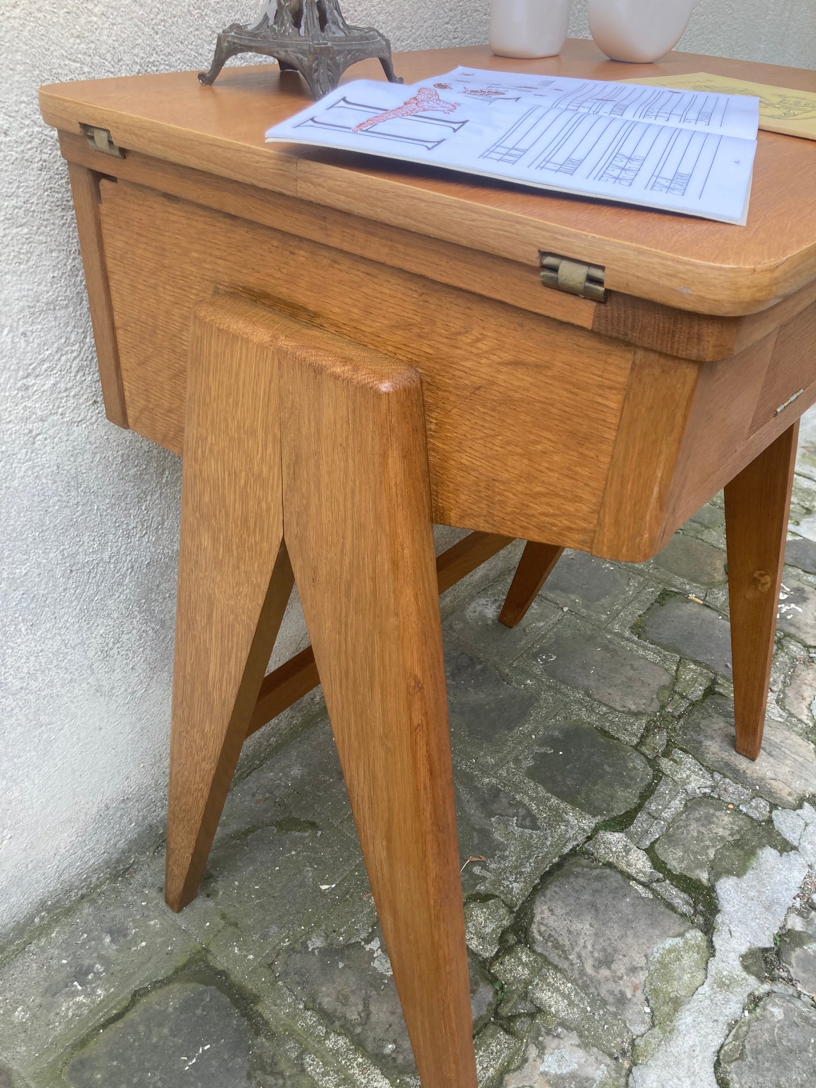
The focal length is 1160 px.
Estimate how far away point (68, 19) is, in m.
1.006
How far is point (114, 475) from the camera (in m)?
1.189
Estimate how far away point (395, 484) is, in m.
0.833
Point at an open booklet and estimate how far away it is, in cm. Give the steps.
Position in the image: (554, 137)
Edge pixels: (271, 129), (750, 154)
Span in pixels = sqrt((750 - 271)**2 + (154 - 129)**2) = 480 px
Physical span ~ 34.0 cm
Distance = focal length * physical span / span in pixels = 1160 * 34.0 / 480 = 82.2 cm
